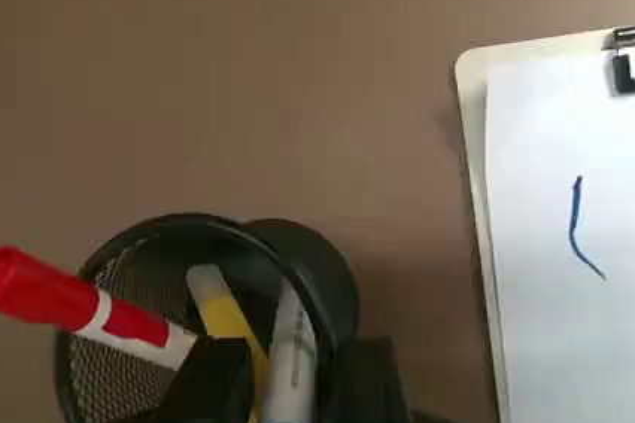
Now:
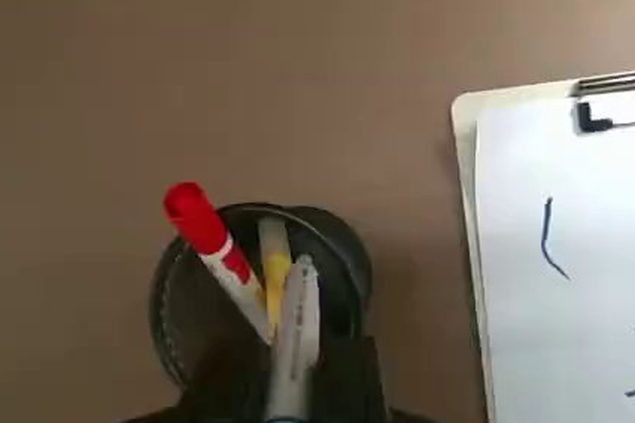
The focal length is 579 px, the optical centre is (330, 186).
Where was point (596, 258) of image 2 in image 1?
out of view
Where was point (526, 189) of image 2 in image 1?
[550, 166]
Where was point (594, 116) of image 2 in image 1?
[634, 73]
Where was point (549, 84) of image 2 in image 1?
[575, 35]
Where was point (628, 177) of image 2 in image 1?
out of view
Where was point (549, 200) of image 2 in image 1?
[578, 180]
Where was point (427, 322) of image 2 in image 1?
[426, 335]
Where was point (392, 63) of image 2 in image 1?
[381, 13]
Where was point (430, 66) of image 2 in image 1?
[427, 15]
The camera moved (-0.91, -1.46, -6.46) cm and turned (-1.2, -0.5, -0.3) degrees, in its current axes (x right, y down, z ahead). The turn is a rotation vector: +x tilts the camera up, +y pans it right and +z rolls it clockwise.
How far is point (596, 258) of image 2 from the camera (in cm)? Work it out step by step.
In image 1: out of view, so can't triangulate
Depth ~ 30.2 cm
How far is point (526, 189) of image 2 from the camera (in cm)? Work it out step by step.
In image 1: (550, 166)
Lens distortion: small
With the camera's turn undone = (550, 166) rotated by (1.2, 0.5, 0.3) degrees = (556, 155)
Disparity in y = 155 - 189 = -34 px
Pixels from centre = 155 - 186 = -31 px
Depth = (focal length * move down - pixels from centre * move ahead) / disparity = (579 * (-1.46) - (-31) * (-6.46)) / (-34) = (-845.34 - 200.26) / (-34) = -1045.6 / (-34) = 30.8 cm
